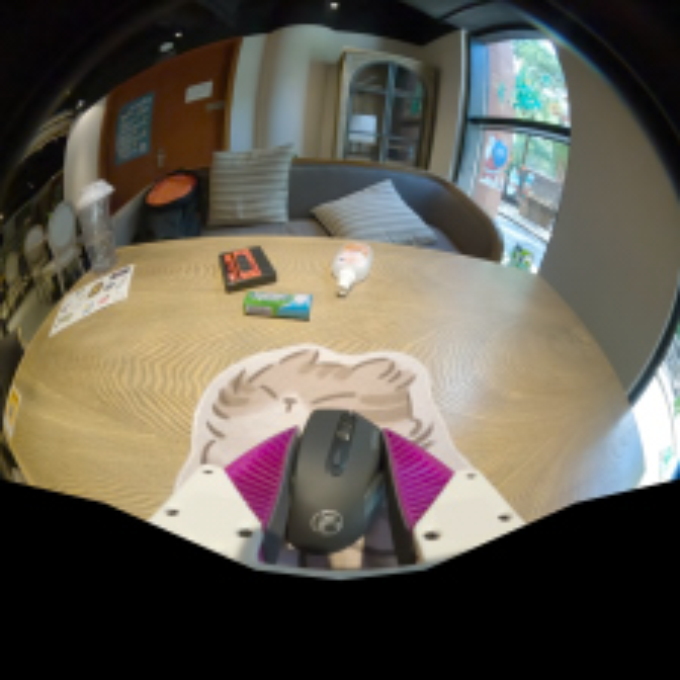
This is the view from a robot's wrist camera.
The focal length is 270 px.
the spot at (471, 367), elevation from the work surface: 0.00 meters.
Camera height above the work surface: 0.20 meters.
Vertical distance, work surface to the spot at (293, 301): 0.02 meters.
